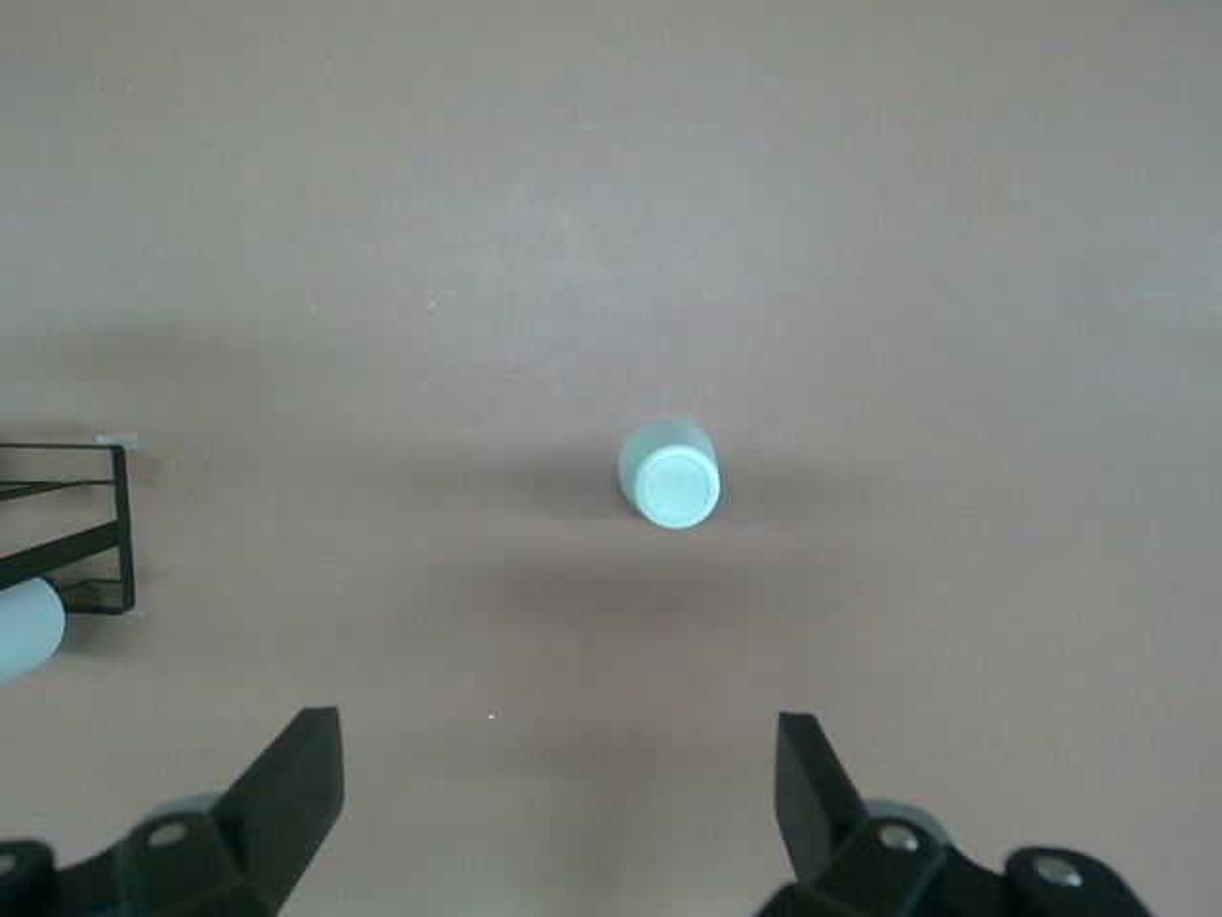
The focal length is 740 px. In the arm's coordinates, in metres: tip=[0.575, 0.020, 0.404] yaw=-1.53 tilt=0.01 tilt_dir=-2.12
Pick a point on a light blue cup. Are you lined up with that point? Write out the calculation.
Light blue cup: at (669, 459)
Where the gripper would land: (593, 475)
Gap right in the image ≈ 0.051 m
Gap up in the image ≈ 0.022 m
Image right, in the arm's axes = (cos(yaw), sin(yaw)) = (cos(-1.53), sin(-1.53)) = (0.041, -0.999)
Image up, in the arm's axes = (-sin(yaw), cos(yaw)) = (0.999, 0.041)
Move = gap right × image right + gap up × image up = 0.051 × (0.041, -0.999) + 0.022 × (0.999, 0.041) = (0.024, -0.050) m
Target = tip + move = (0.575, 0.020) + (0.024, -0.050) = (0.599, -0.030) m
Length of the move = √(0.024² + (-0.050)²) = 0.055 m
Lined up (within 0.02 m)? 0.055 ≥ 0.02, so no
